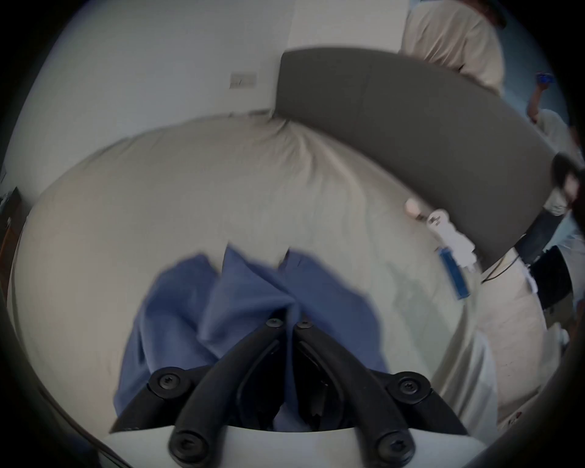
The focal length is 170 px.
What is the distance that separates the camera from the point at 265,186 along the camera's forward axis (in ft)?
1.278

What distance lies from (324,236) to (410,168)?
46.1cm

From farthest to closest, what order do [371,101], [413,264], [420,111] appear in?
[371,101]
[420,111]
[413,264]

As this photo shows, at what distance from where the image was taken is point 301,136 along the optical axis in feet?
2.233

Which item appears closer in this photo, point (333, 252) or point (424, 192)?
point (333, 252)

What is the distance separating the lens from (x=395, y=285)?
0.265 meters

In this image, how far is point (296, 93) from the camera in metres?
0.796

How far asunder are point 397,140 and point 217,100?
105.3 cm

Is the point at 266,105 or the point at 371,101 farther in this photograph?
the point at 266,105

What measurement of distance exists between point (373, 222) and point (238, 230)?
0.285 meters

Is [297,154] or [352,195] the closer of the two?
[352,195]

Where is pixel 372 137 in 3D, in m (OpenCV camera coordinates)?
(0.312, -0.383, 0.565)

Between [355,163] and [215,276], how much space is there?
58.1cm

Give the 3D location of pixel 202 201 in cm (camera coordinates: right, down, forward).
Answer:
(-18.9, -6.9, 32.6)

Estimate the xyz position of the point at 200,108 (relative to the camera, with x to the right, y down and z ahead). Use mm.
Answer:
(-581, -796, 794)

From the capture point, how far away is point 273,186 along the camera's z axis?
0.394 meters

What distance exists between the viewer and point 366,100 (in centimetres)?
50.4

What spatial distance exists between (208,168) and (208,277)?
336mm

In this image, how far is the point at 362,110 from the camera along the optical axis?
1.770 feet

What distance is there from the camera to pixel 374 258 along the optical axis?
298 millimetres

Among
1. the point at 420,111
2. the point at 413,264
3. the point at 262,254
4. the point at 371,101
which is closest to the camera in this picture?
the point at 262,254

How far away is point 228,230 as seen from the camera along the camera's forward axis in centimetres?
28.9

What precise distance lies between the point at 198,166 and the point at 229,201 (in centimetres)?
19.7
